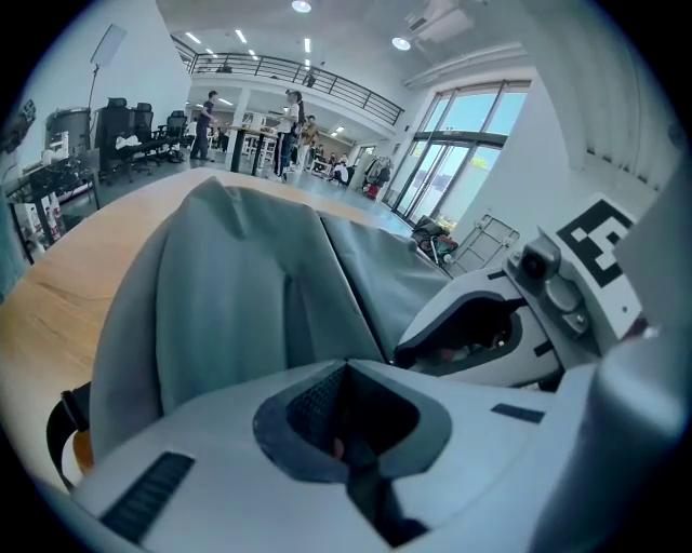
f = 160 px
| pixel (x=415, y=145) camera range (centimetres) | 395 |
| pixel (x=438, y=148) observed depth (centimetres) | 324 |
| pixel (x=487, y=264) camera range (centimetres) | 187 |
